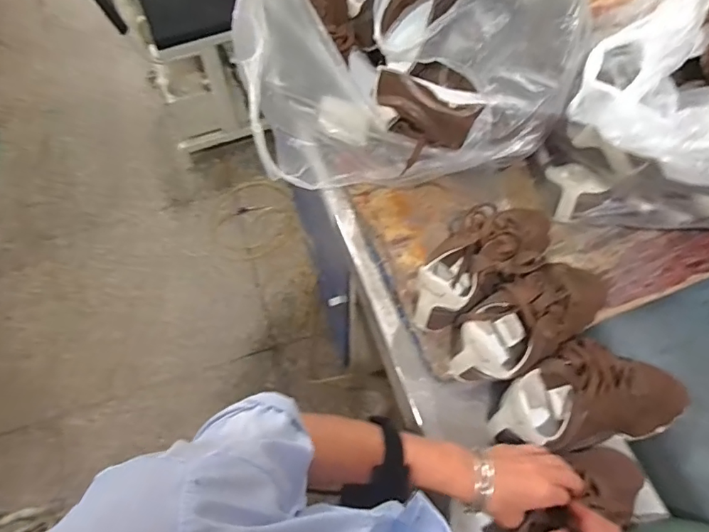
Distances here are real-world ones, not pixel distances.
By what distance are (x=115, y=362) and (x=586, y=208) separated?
4.060 ft

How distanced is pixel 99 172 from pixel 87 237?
0.744 feet

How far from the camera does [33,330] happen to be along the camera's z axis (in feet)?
4.538

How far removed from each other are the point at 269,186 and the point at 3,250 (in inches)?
32.27

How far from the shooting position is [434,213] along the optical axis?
76.1 centimetres

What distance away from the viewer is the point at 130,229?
1572 millimetres

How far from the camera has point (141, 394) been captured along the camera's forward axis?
1.311m

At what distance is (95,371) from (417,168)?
110.9 cm

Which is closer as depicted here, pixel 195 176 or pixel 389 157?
pixel 389 157

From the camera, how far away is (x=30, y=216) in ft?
5.025

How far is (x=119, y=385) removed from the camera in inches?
51.82

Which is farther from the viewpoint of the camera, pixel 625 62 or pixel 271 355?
pixel 271 355

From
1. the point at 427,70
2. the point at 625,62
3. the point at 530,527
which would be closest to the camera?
the point at 530,527

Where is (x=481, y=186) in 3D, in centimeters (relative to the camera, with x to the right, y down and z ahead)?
(19.2, -12.1, 73.1)

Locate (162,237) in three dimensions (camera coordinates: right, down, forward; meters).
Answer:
(-0.619, -0.093, 1.560)

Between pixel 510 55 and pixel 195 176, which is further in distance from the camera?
pixel 195 176

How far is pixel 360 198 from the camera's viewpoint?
2.527 feet

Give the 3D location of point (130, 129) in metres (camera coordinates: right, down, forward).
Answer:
(-0.894, -0.544, 1.933)

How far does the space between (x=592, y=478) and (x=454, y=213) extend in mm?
401

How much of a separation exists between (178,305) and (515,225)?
1.083m

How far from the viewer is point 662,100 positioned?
0.565 m

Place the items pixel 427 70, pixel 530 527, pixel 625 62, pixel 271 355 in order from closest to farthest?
pixel 530 527 < pixel 625 62 < pixel 427 70 < pixel 271 355

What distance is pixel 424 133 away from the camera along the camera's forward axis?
679mm
